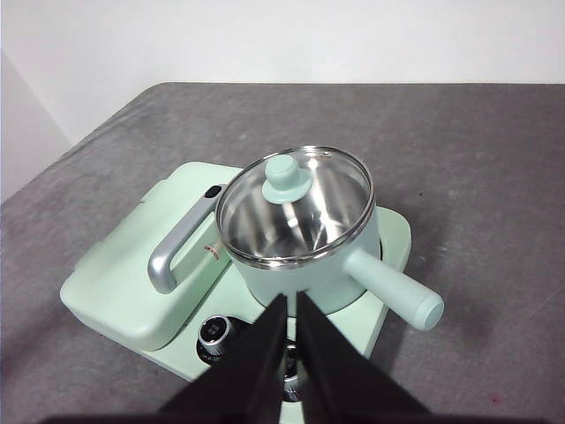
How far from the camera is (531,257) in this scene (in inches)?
17.05

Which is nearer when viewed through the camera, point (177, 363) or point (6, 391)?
point (177, 363)

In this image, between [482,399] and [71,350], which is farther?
[71,350]

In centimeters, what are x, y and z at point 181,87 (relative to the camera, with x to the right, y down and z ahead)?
(-27.3, -31.3, 100.9)

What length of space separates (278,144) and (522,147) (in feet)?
1.244

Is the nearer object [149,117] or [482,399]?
[482,399]

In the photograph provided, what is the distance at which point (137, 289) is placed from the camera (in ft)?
1.393

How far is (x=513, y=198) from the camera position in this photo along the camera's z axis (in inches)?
19.53

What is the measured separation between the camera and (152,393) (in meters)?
0.435

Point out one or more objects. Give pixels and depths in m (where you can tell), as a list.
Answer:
- clear glass lid (293, 206)
- mint-green steamer pot (305, 269): 0.338 m

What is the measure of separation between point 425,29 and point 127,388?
0.690m

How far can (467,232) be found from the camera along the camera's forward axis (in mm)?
477

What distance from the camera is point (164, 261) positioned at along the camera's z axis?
15.83 inches

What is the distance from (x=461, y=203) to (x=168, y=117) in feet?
2.182

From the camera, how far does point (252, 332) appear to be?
0.095 m

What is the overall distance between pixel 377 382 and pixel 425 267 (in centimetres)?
41.0

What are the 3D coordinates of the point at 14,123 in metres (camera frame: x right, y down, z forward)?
(-0.864, -0.275, 1.255)

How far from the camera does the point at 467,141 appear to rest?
591mm
